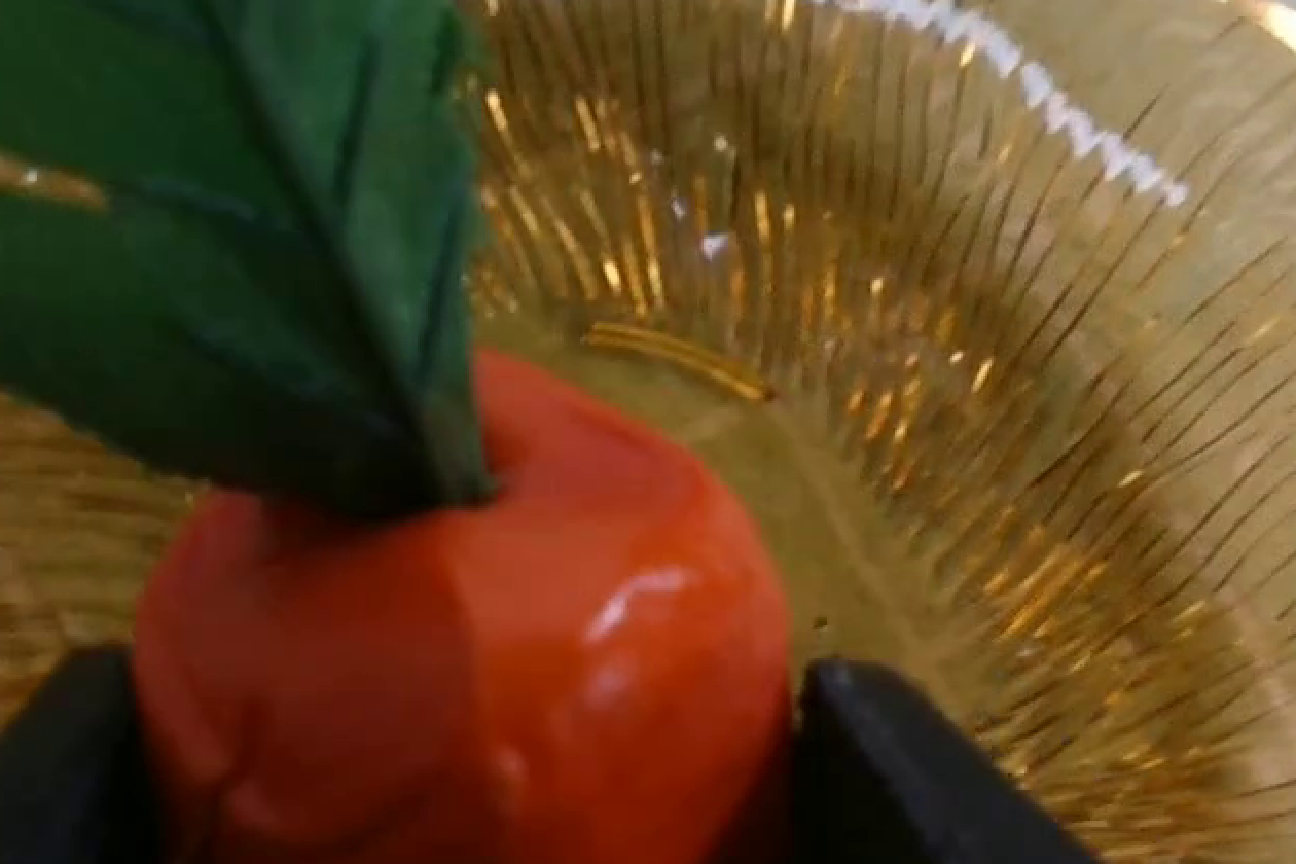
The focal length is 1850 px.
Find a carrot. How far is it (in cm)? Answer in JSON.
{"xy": [463, 690], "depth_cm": 9.7}
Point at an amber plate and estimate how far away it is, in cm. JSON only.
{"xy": [984, 223], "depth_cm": 25.0}
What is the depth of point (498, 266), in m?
0.24
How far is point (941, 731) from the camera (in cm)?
10.4
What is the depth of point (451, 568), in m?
0.10
